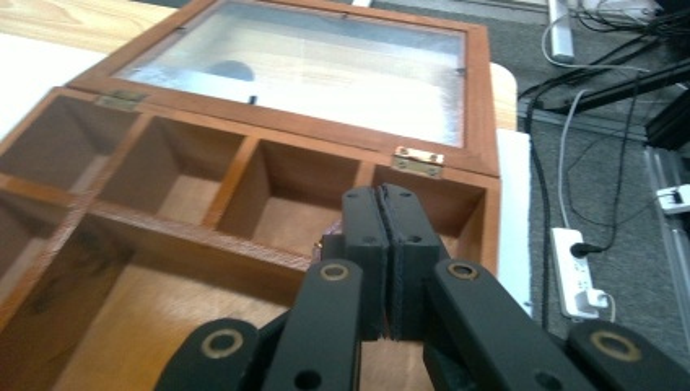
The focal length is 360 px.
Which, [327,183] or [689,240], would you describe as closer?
[327,183]

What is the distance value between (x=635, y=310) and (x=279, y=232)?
38.82 inches

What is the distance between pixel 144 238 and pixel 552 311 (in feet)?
2.97

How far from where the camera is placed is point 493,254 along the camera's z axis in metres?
0.16

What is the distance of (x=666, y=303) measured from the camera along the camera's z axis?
83.9 centimetres

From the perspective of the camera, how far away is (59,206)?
6.72 inches

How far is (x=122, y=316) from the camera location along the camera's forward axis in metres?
0.19

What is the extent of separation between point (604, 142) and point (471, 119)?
1134 millimetres

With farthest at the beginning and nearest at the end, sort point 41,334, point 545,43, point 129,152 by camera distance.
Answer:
point 545,43
point 129,152
point 41,334

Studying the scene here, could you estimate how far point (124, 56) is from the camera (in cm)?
23.9

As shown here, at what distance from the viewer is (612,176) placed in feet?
3.34

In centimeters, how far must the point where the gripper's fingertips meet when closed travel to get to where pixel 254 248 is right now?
6.8

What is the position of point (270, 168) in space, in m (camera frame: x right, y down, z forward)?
(-0.043, -0.016, 0.209)

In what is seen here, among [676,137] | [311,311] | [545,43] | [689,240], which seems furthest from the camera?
[545,43]

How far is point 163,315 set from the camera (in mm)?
189

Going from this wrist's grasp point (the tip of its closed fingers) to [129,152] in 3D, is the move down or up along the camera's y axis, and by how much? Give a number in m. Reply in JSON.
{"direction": "up", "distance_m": 0.029}

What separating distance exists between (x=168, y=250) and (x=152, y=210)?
42 millimetres

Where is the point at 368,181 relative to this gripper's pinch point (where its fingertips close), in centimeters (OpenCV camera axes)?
(0.3, -1.3, 6.3)

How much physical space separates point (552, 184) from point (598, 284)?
288 mm

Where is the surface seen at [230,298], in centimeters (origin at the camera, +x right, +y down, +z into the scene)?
(-6.3, 5.7, 19.4)

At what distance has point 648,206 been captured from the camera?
97.2 centimetres

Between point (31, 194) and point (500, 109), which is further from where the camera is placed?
point (500, 109)

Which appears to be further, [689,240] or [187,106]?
[689,240]

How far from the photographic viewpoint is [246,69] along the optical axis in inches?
11.84

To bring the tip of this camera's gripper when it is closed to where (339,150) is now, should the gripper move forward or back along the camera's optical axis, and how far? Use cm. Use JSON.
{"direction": "forward", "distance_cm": 7.3}

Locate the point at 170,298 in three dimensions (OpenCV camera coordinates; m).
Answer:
(-0.096, 0.057, 0.194)

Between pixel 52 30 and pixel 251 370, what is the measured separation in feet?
1.35
